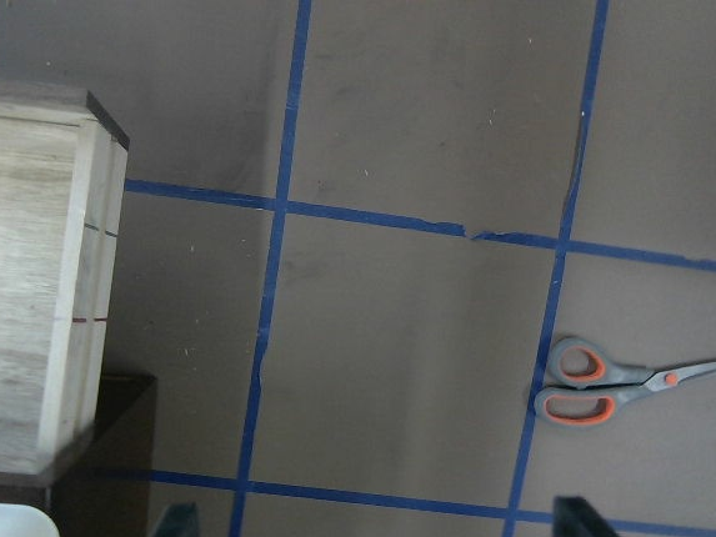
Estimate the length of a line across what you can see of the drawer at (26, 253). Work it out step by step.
Physical size ~ 19.7 cm
Edge pixels: (26, 85), (26, 483)
Apparent size = 483 - 85 = 398 px
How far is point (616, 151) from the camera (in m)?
0.477
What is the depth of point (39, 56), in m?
0.446
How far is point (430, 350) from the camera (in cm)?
48.8
